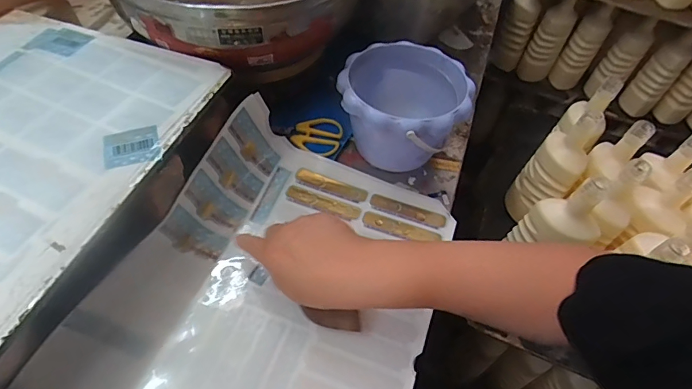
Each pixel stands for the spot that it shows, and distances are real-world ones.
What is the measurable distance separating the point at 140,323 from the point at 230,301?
3.44 inches

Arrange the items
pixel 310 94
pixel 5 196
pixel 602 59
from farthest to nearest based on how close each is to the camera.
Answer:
pixel 602 59
pixel 310 94
pixel 5 196

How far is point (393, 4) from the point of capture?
65.1 centimetres

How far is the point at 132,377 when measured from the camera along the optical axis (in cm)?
40.5

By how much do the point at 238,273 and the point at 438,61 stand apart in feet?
1.158

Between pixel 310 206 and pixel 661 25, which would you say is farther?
pixel 661 25

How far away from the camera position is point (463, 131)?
24.82 inches

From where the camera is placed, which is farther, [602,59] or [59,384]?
[602,59]

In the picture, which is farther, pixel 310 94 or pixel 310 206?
pixel 310 94

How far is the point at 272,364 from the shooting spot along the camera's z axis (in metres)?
0.414

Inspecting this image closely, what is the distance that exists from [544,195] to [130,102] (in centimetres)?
67.4

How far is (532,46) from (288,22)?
871 millimetres

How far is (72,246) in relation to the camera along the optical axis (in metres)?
0.342

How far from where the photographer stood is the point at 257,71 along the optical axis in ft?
1.702

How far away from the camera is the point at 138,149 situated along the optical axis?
1.307 ft

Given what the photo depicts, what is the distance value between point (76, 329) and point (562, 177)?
28.37 inches

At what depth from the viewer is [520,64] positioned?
3.847 ft

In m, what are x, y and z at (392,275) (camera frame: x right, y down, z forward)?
(0.040, 0.069, 0.374)

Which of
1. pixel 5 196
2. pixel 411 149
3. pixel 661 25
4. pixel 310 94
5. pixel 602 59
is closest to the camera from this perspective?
pixel 5 196

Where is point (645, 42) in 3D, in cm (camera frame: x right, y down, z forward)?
(70.2, -35.7, 101.9)

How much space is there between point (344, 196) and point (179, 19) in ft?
0.877

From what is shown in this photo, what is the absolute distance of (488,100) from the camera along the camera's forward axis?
1.261m

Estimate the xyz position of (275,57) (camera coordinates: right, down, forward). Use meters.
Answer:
(-0.081, -0.158, 0.500)
